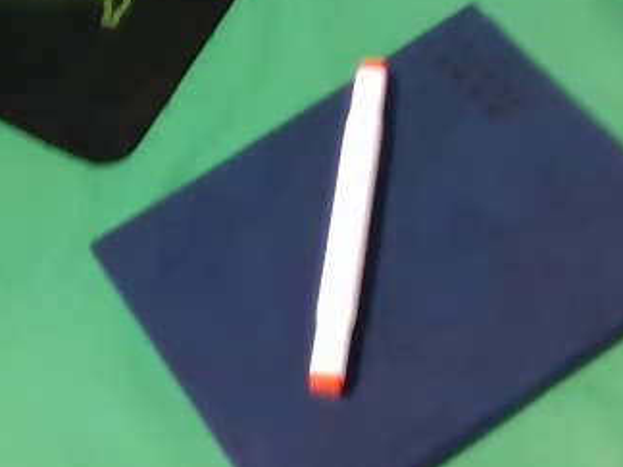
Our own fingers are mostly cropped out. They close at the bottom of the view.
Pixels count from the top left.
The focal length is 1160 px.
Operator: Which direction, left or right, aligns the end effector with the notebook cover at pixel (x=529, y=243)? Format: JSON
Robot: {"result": "right"}
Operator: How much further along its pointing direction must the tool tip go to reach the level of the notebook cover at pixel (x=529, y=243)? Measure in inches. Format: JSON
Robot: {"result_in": 12.8}
